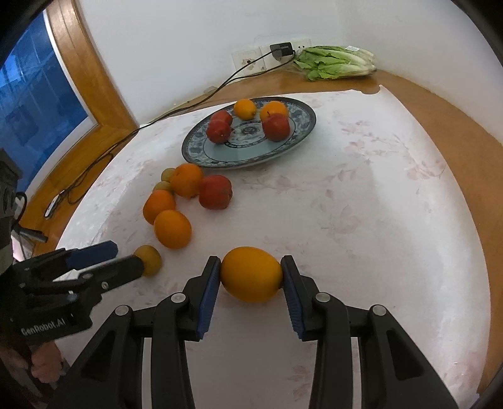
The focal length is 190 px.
Query: Which vertical line of a 3x3 composition grid lies closer to the orange at pixel (172, 226): right or left?
Result: left
Query: Turn this picture through a half turn: is the orange at pixel (172, 226) then on the left or right of it?
Result: right
